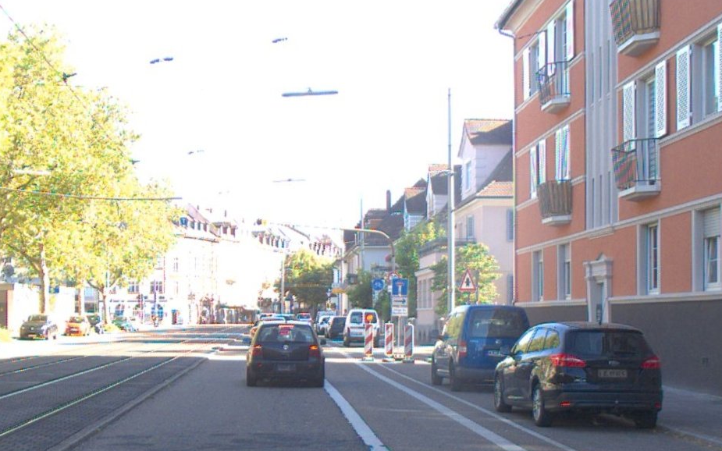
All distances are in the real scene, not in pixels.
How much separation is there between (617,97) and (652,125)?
2223 millimetres

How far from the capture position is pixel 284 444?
14986 mm

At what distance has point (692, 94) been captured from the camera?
999 inches

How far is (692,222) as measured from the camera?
83.2 ft

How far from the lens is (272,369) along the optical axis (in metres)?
26.2

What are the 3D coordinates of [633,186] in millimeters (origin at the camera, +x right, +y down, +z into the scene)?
(6246, -835, 29473)

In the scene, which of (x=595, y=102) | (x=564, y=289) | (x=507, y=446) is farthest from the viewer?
(x=564, y=289)

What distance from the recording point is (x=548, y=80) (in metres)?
38.2

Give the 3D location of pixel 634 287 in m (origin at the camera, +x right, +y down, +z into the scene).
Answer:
(6.25, 1.37, 29.22)

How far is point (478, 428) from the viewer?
17.8m

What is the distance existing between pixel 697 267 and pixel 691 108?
2997 mm

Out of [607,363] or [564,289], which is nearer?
[607,363]

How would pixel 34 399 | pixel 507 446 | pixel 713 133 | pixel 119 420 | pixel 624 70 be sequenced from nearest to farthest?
pixel 507 446
pixel 119 420
pixel 34 399
pixel 713 133
pixel 624 70

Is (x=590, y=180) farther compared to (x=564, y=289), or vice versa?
(x=564, y=289)

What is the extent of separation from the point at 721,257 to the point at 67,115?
47943 mm

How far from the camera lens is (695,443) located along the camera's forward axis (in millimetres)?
16418

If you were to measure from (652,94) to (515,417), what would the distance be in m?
11.4

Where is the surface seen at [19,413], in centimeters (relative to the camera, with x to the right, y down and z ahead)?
(-494, 258, 1790)

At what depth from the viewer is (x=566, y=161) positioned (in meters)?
36.8

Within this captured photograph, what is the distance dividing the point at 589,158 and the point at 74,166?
1525 inches

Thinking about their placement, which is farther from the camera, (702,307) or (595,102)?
(595,102)

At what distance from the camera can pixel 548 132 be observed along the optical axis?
126ft

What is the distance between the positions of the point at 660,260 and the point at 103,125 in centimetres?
4821
